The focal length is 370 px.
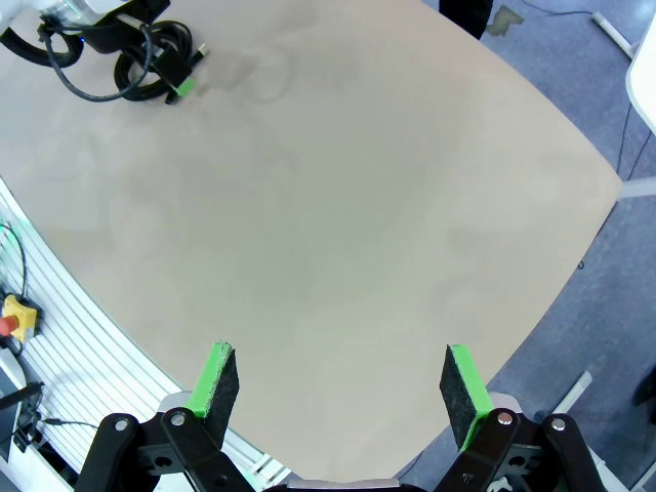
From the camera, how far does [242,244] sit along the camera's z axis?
17.23 inches

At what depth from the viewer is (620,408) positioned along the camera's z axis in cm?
126.6

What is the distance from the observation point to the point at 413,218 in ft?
1.383

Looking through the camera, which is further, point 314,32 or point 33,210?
point 33,210

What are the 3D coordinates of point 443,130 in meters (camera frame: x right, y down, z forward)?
(0.134, -0.148, 0.412)

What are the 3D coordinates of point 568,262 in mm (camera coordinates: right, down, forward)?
(305, 10, 409)

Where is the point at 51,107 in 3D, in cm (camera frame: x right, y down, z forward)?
(-45.5, -24.2, 45.0)

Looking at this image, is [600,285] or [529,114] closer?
[529,114]

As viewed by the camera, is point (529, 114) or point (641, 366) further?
point (641, 366)

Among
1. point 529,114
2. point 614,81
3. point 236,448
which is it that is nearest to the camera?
point 529,114

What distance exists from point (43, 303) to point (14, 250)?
6.07 inches

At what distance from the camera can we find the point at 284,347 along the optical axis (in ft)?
1.448

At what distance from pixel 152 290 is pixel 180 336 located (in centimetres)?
7.1

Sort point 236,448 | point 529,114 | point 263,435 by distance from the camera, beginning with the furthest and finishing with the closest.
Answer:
point 236,448 → point 263,435 → point 529,114

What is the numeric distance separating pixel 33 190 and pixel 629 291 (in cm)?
195.6

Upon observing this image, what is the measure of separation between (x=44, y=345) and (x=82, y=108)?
53.5 cm

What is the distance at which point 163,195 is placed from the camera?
1.449 feet

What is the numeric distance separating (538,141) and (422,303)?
0.253 m

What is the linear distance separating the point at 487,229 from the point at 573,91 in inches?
51.24

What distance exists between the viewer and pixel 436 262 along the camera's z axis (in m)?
0.423

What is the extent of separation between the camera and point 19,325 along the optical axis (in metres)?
0.577

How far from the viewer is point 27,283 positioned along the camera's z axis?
633 mm

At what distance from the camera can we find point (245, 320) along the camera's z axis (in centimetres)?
44.3
